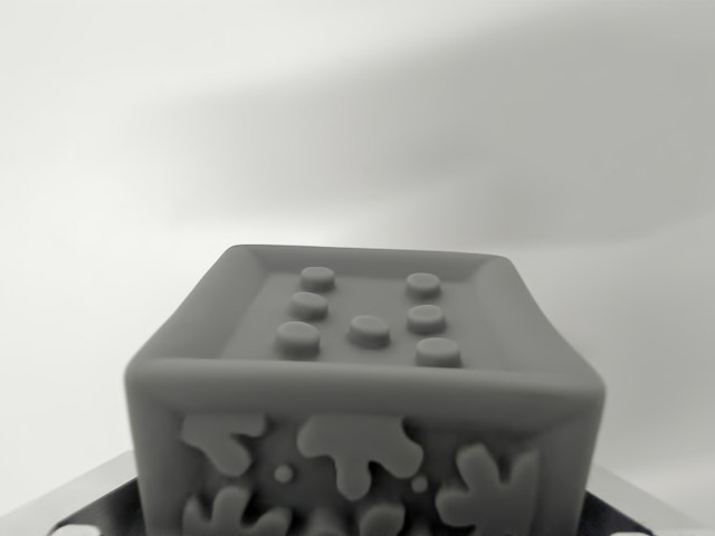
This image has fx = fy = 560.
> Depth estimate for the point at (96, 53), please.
20.3 cm
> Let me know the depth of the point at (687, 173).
21.3 cm
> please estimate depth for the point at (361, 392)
6.9 cm
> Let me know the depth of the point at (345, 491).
7.3 cm
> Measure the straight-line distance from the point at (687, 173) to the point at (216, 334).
20.0 cm
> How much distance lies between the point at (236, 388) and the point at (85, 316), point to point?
19.3 cm
